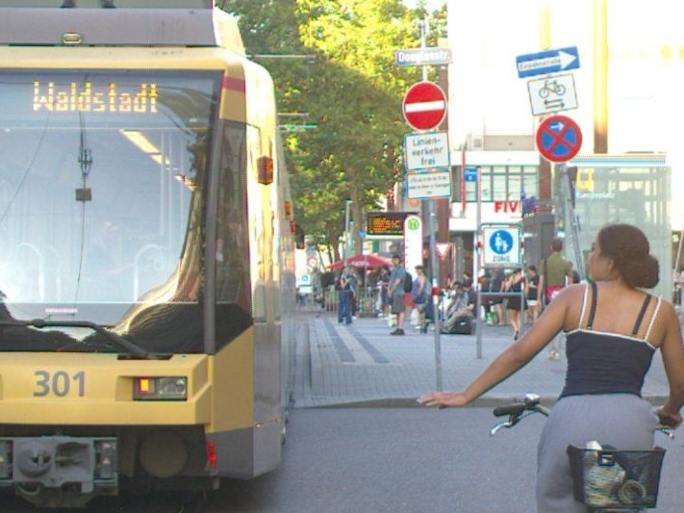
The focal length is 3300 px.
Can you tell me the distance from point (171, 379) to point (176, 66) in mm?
1999

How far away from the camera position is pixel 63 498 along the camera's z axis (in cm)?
1985

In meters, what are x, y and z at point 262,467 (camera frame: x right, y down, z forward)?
(-0.49, 1.29, 20.26)

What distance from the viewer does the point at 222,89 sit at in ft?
66.7

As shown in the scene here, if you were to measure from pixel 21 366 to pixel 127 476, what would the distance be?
962 millimetres

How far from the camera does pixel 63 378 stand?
1952cm

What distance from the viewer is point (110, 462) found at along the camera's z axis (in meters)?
19.3

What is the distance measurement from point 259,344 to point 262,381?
26 centimetres

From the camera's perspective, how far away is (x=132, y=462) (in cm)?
1926

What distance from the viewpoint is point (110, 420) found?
19484 mm

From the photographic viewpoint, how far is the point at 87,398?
64.0 ft

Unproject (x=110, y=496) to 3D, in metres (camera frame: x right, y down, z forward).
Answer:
(-1.35, 1.38, 19.21)

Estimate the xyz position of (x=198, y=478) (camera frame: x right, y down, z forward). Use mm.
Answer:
(-891, 1368, 20451)

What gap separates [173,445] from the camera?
20.4m

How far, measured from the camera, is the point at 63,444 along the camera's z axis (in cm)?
2000
